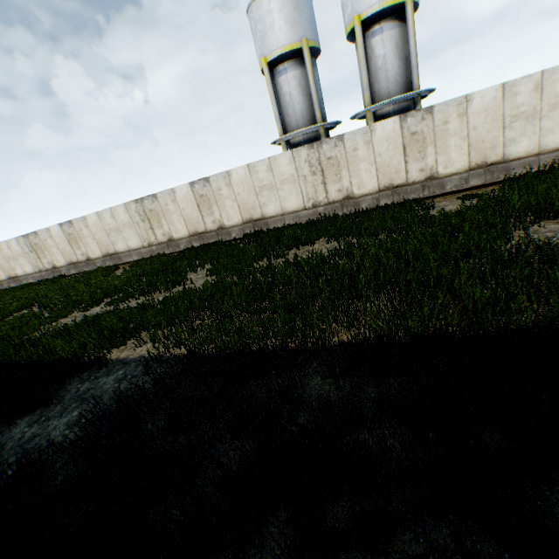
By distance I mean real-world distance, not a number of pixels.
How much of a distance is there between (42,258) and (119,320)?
740 inches

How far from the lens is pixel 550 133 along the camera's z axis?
10961mm

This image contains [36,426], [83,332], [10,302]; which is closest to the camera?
[36,426]

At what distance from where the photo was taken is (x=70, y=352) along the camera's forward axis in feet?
20.9

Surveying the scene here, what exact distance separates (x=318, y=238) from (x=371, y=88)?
12.5 meters

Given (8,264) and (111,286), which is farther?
(8,264)

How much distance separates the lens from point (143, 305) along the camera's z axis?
345 inches

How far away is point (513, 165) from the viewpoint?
11.6m

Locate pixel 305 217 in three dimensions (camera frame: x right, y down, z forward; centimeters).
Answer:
(136, -325, 1476)

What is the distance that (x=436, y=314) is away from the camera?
4.11 m

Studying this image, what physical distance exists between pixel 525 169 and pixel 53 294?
2088cm

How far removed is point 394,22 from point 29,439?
2262cm

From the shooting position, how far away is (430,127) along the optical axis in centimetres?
1188

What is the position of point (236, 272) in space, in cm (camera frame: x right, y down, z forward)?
(-143, -25, 927)

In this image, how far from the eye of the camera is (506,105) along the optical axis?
432 inches

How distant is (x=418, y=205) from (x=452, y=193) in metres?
2.68

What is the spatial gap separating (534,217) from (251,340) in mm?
7264

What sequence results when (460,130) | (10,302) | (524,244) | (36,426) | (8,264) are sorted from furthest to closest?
(8,264) > (10,302) > (460,130) > (524,244) > (36,426)

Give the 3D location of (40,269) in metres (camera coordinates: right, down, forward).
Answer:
(-18.63, -0.78, 21.80)

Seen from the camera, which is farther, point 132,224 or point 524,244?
point 132,224

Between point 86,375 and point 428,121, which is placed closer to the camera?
point 86,375

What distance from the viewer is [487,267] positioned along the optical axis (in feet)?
16.5

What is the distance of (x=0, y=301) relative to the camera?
1641cm
